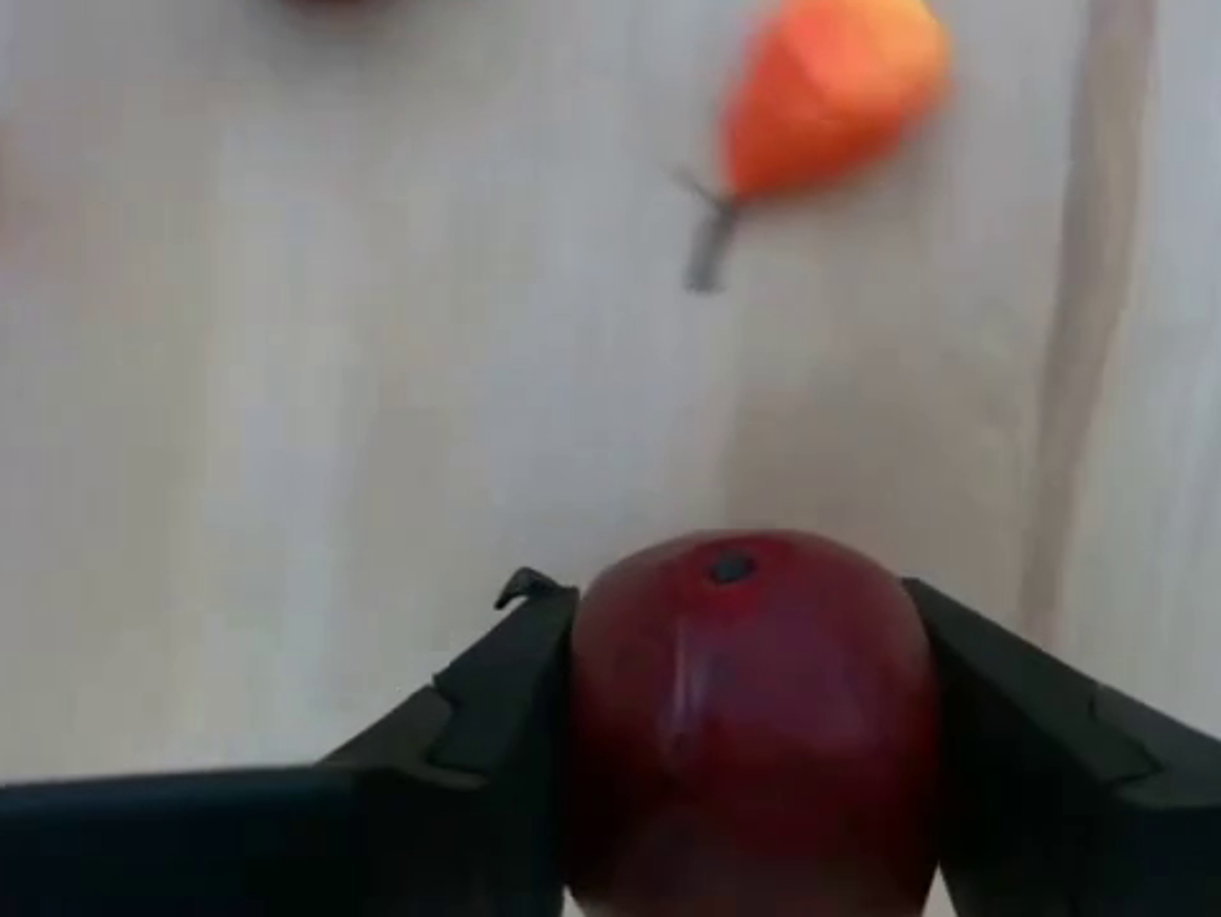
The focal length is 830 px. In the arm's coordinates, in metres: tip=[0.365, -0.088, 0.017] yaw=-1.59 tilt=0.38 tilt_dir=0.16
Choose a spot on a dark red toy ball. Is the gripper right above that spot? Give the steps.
Dark red toy ball: pixel (749, 701)
Going straight down, the gripper lands at: (736, 610)
Gap right in the picture ≈ 0.001 m
Gap up in the picture ≈ -0.004 m
Picture right, in the arm's axes = (cos(yaw), sin(yaw)) = (cos(-1.59), sin(-1.59)) = (-0.019, -1.000)
Picture up, in the arm's axes = (-sin(yaw), cos(yaw)) = (1.000, -0.019)
Move = gap right · picture right + gap up · picture up = 0.001 · (-0.019, -1.000) + (-0.004) · (1.000, -0.019) = (-0.004, -0.001) m
New position = tip + move = (0.365, -0.088) + (-0.004, -0.001) = (0.361, -0.089) m
Length of the move = √((-0.004)² + (-0.001)²) = 0.004 m
Lined up (within 0.02 m)? 0.004 < 0.02, so yes
